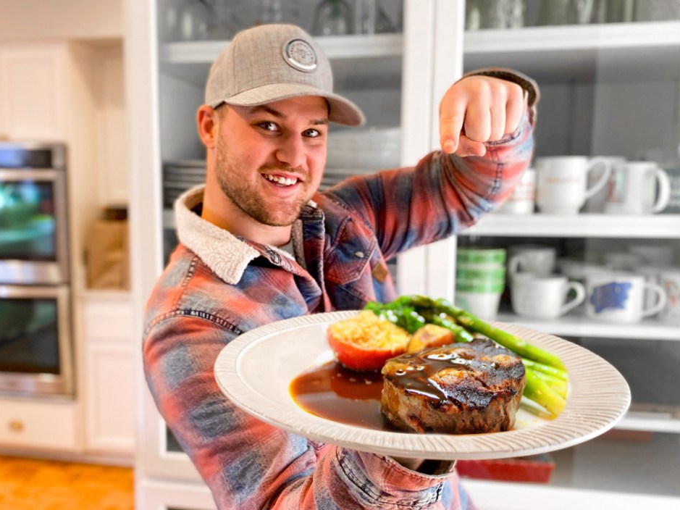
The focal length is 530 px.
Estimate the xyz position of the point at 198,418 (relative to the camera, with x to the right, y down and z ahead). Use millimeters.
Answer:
(-154, 178, 582)

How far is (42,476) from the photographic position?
251 cm

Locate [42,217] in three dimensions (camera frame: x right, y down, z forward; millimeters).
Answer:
(-1303, -163, 2348)

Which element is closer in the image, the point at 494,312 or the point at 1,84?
the point at 494,312

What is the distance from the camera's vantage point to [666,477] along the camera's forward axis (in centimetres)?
133

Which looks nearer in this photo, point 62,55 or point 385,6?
point 385,6

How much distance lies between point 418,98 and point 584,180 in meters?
0.45

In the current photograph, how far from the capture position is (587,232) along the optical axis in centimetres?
123

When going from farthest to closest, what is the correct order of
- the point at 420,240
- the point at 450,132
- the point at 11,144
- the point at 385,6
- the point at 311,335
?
the point at 11,144
the point at 385,6
the point at 420,240
the point at 311,335
the point at 450,132

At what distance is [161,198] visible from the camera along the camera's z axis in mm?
1250

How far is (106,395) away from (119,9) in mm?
1721

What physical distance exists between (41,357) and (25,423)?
349 mm

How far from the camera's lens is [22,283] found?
7.85 ft

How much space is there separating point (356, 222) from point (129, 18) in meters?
0.78

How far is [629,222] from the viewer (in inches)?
47.5

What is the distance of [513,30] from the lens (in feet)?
3.87

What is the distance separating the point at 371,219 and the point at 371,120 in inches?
15.7

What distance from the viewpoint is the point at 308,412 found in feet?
1.51

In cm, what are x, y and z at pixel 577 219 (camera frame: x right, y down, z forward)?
(55, -8, 122)

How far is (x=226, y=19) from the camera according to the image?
1.30m

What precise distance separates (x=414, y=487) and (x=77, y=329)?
2.35 metres

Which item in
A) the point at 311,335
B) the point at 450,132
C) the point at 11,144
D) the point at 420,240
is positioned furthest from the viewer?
the point at 11,144
